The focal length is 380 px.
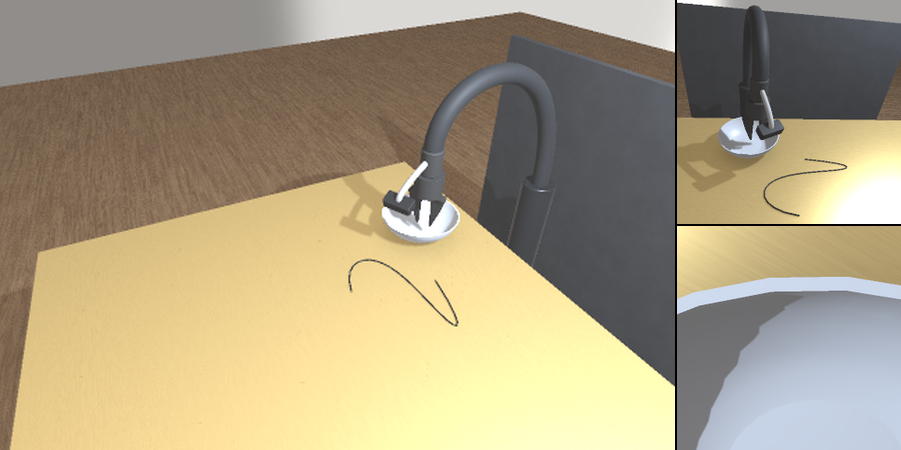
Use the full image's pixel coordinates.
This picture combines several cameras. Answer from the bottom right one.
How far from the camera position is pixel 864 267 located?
131mm

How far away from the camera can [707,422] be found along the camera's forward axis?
0.487ft

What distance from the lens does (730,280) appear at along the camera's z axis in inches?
5.34

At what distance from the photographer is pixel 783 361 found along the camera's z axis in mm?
134

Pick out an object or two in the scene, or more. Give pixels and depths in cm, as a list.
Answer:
- bowl [808, 432]: 14.9 cm

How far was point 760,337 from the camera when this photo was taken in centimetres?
12.1

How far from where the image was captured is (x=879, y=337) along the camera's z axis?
0.117 m

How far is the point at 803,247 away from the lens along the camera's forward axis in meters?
0.130

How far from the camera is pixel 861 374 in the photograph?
0.449 feet
